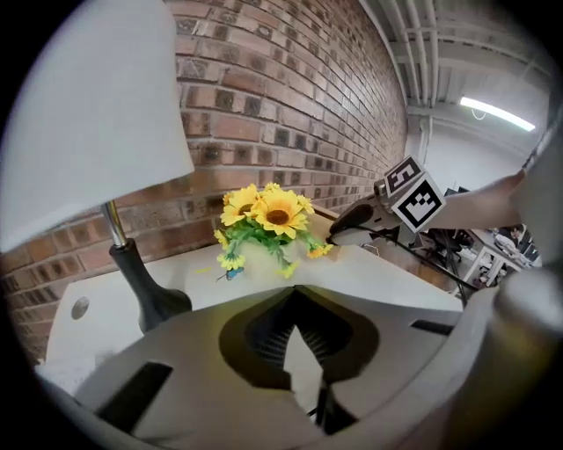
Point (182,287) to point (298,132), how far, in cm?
Roughly 49.5 cm

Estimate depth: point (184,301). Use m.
Roughly 0.162 m

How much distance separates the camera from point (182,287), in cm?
Roughly 19.0 cm

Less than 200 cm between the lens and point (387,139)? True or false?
True

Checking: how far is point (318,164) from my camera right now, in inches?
Roughly 19.2 in

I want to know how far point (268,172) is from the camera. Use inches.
Roughly 14.2 in

